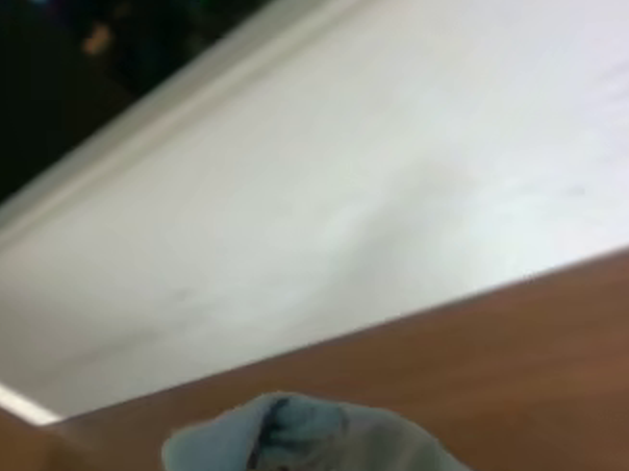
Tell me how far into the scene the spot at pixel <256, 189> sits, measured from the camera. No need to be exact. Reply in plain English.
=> Approximately 64 centimetres.
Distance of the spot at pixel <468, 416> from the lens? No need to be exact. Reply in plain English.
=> 65 centimetres, roughly.
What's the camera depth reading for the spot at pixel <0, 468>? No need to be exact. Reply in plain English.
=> The spot at pixel <0, 468> sits about 100 centimetres away.
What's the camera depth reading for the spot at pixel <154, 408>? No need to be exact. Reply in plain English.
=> That's 96 centimetres.
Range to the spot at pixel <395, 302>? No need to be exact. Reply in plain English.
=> Around 77 centimetres.
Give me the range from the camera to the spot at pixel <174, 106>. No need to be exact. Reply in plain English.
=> Roughly 57 centimetres.
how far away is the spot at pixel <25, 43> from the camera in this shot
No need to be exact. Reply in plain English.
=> Around 137 centimetres.
